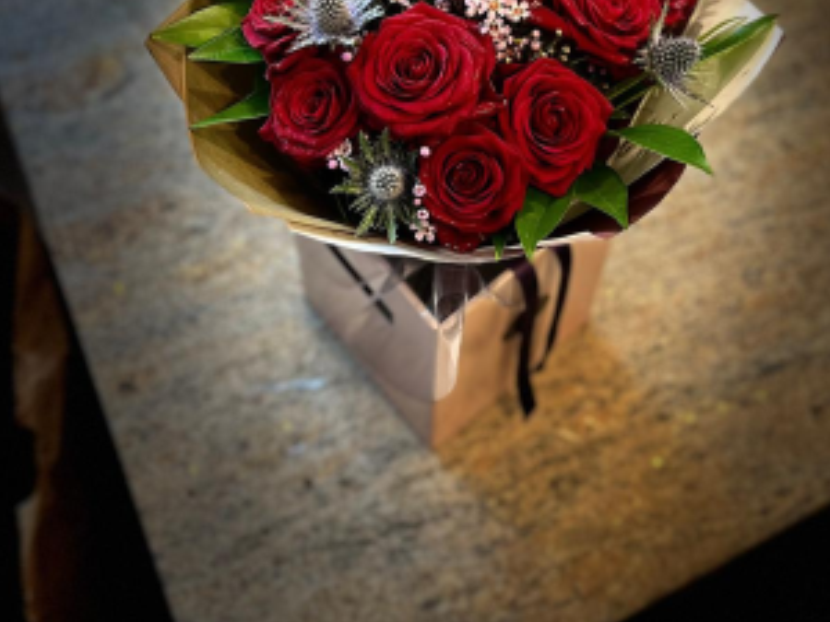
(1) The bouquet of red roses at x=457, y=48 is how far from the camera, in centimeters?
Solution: Estimated at 66.0 centimeters.
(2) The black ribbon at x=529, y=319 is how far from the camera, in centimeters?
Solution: Estimated at 86.8 centimeters.
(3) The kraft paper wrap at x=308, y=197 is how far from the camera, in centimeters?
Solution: Estimated at 76.3 centimeters.
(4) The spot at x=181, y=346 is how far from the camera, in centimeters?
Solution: Estimated at 99.1 centimeters.
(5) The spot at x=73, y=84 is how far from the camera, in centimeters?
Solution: Estimated at 112.7 centimeters.
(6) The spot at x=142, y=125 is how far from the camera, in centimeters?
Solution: Estimated at 110.6 centimeters.
